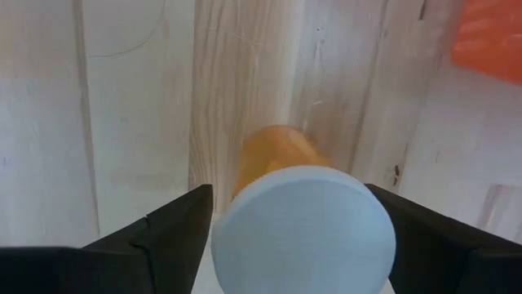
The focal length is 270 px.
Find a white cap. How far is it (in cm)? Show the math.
Pixel: (303, 235)
Opposite edges: (213, 229), (393, 229)
Size in the image = 393 − 213 = 180 px
Physical size ≈ 4.3 cm
Depth = focal length × physical size / size in the image = 270 × 4.3 / 180 = 6.5 cm
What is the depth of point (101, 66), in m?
0.109
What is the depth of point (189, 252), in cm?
8.2
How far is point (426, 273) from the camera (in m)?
0.068
